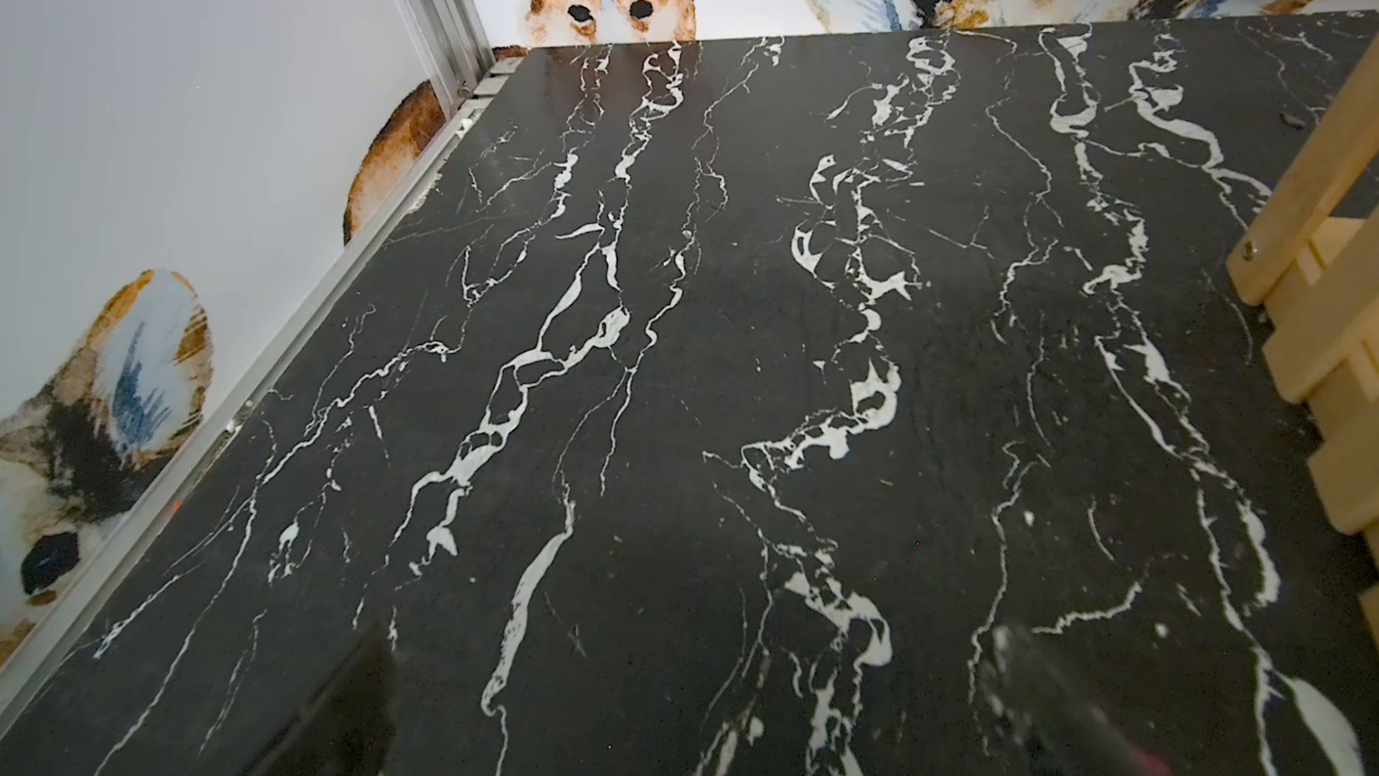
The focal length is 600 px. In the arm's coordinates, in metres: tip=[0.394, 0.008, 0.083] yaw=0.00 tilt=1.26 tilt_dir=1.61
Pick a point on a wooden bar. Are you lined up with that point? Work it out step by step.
Wooden bar: pixel (1340, 302)
Going straight down, the gripper lands at: (730, 759)
Error right in the picture ≈ 0.175 m
Error up in the picture ≈ 0.087 m
Picture right, in the arm's axes = (cos(yaw), sin(yaw)) = (cos(0.00), sin(0.00)) = (1.000, 0.000)
Picture up, in the arm's axes = (-sin(yaw), cos(yaw)) = (0.000, 1.000)
Move = error right * picture right + error up * picture up = 0.175 * (1.000, 0.000) + 0.087 * (0.000, 1.000) = (0.175, 0.087) m
Target = tip + move = (0.394, 0.008) + (0.175, 0.087) = (0.569, 0.095) m
Distance to move = sqrt(0.175^2 + 0.087^2) = 0.195 m
Lined up (within 0.02 m)? 0.195 >= 0.02, so no
